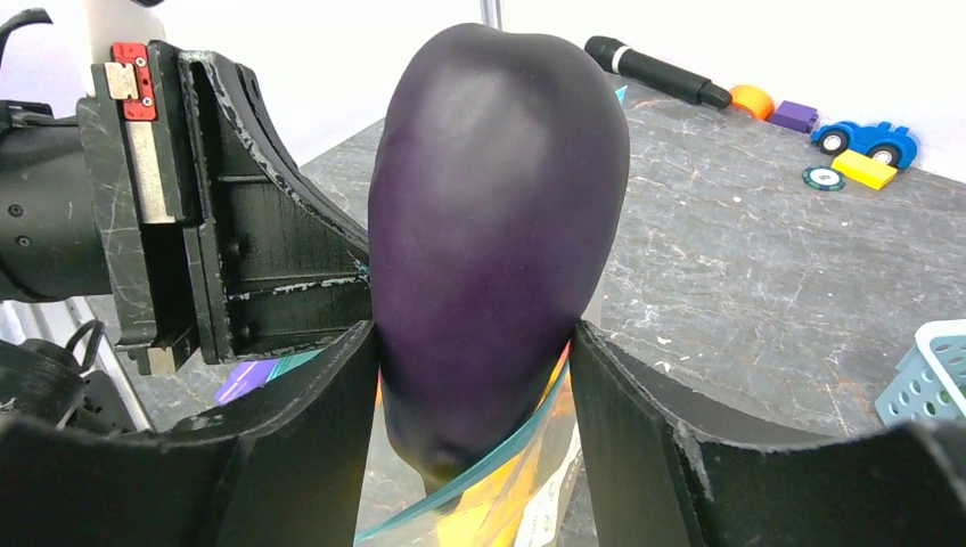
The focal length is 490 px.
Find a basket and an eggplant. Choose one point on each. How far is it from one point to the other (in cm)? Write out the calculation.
Basket: at (924, 392), depth ≈ 30.2 cm
Eggplant: at (498, 188), depth ≈ 10.3 cm
Difference across the image ≈ 28.6 cm
Depth difference = 30.2 - 10.3 = 19.9 cm
Straight-line distance = √(difference across the image² + depth difference²) = √(28.6² + 19.9²) = 34.8 cm
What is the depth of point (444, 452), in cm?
14.2
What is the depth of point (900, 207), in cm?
47.9
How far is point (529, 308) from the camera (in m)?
0.119
